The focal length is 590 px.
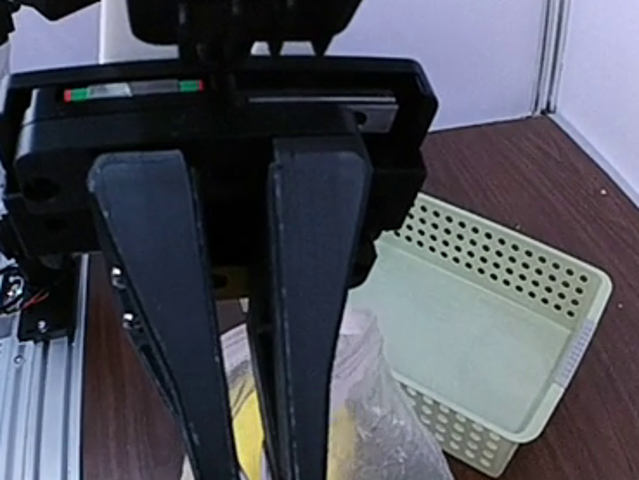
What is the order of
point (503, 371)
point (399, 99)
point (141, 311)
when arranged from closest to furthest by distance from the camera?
point (141, 311) → point (399, 99) → point (503, 371)

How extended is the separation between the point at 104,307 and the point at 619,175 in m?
0.695

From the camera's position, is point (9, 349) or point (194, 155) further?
point (9, 349)

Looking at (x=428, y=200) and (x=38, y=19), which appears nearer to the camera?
(x=428, y=200)

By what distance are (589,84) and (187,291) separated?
0.860 m

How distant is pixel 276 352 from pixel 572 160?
0.780 metres

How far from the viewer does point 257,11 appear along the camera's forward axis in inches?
3.16

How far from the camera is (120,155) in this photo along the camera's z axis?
0.346ft

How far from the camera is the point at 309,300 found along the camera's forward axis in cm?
10.5

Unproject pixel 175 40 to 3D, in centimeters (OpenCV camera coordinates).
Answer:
(-2.2, -3.1, 8.6)

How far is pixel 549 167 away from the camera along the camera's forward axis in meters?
0.770

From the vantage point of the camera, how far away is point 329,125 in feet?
0.385

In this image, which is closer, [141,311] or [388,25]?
[141,311]

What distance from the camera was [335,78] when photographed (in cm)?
13.1

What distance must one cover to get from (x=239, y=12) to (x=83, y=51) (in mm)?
728

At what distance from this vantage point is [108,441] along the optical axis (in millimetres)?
494

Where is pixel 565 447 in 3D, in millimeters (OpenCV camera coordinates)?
(218, 175, 461)

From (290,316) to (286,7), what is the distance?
0.173 ft

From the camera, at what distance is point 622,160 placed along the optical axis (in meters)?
0.761

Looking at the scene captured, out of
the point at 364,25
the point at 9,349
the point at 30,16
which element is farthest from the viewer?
the point at 364,25

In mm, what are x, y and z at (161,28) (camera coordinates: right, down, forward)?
(-23, -32, 82)

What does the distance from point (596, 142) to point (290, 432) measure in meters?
0.851

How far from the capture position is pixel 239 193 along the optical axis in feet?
0.416
